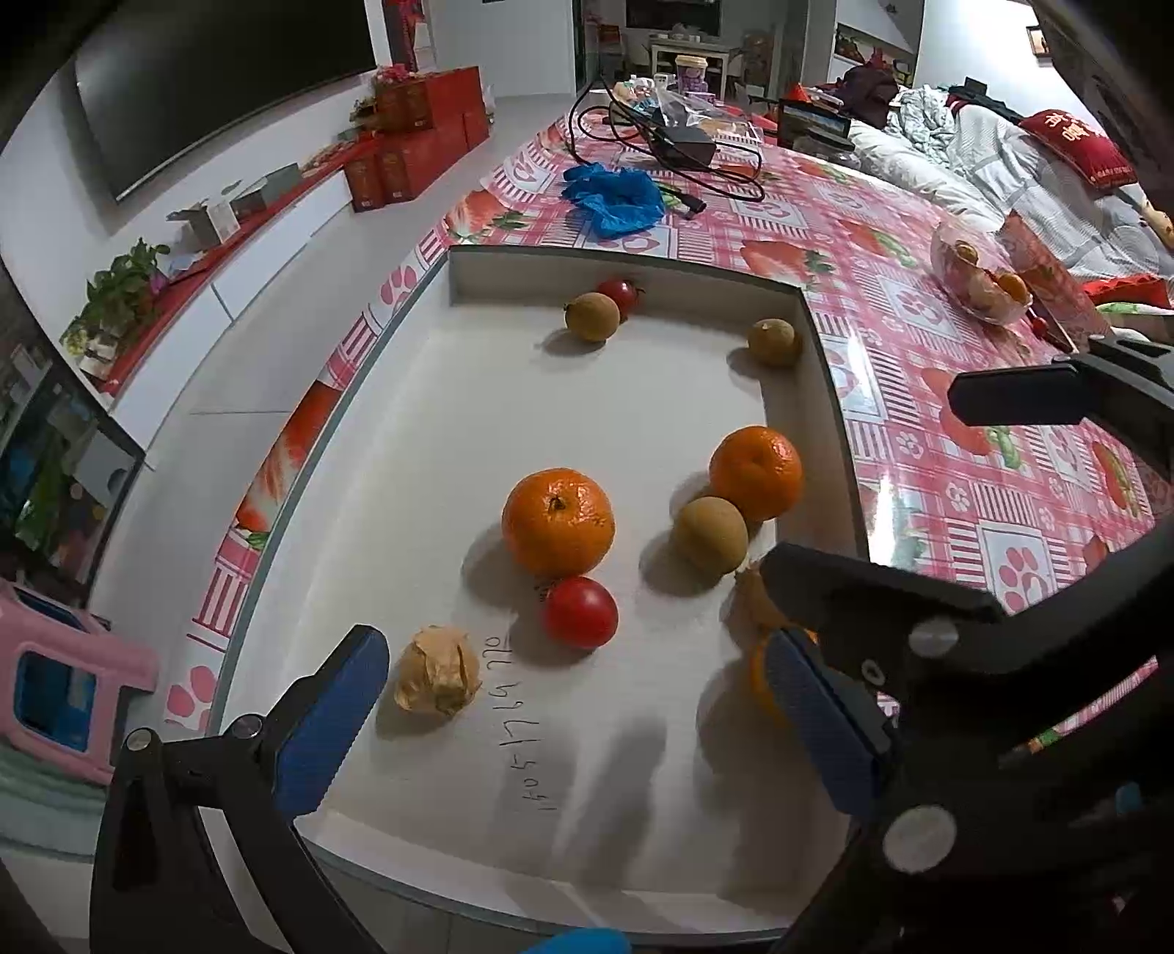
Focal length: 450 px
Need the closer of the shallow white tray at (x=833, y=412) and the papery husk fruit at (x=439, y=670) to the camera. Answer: the papery husk fruit
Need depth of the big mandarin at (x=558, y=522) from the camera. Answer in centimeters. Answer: roughly 14.0 cm
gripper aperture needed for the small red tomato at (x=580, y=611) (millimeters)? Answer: roughly 24 mm
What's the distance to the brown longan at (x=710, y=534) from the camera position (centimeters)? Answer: roughly 14.7 cm
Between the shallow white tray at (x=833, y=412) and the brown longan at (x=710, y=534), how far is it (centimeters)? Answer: roughly 8.2 cm
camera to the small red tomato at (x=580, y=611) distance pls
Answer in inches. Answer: roughly 5.4 in
